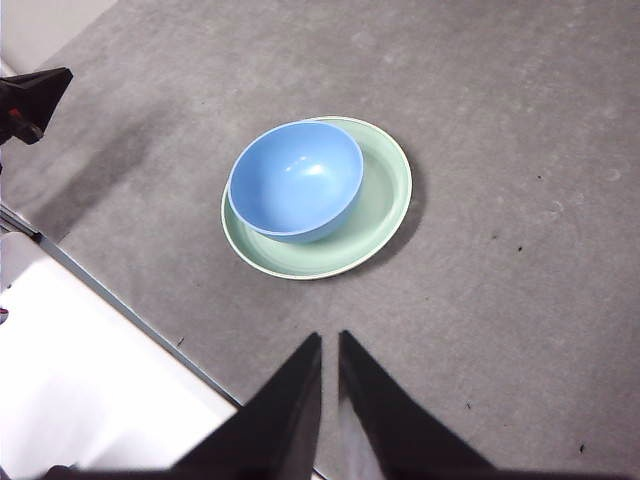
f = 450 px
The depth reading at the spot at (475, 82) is 0.514 meters.
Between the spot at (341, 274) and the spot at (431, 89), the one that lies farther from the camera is the spot at (431, 89).
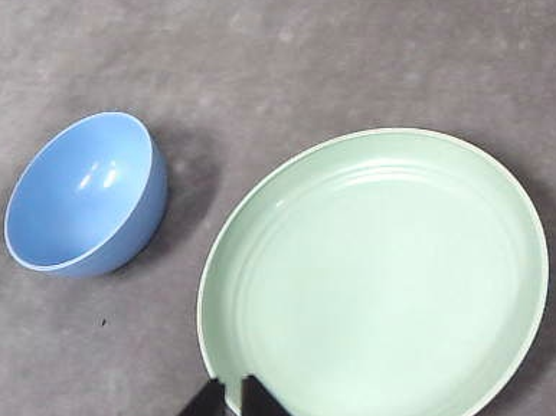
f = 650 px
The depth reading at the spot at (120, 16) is 0.661 meters.
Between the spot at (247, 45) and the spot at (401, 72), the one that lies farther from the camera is the spot at (247, 45).
